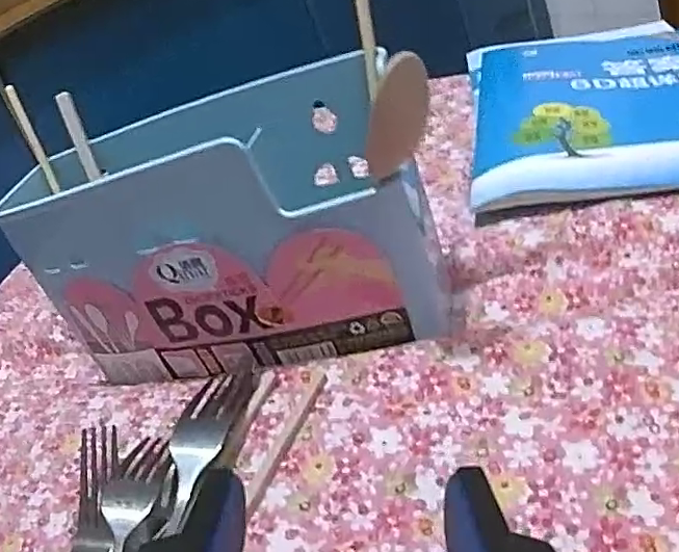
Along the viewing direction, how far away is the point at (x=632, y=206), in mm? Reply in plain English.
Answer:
Seen from the camera, the point at (x=632, y=206) lies at a depth of 290 millimeters.
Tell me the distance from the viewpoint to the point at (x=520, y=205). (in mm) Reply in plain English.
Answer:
Along the camera's viewing axis, the point at (x=520, y=205) is 323 millimeters out.
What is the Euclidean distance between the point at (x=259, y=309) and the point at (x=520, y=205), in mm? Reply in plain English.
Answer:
The point at (x=520, y=205) lies at a distance from the point at (x=259, y=309) of about 148 millimeters.
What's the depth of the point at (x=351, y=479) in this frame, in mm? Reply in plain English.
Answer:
The point at (x=351, y=479) sits 214 millimeters from the camera.
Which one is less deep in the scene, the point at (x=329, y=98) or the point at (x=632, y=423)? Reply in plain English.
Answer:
In the comparison between the point at (x=329, y=98) and the point at (x=632, y=423), the closer to the camera is the point at (x=632, y=423).
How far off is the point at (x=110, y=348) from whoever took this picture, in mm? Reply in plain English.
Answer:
Judging by eye, the point at (x=110, y=348) is 308 millimeters from the camera.
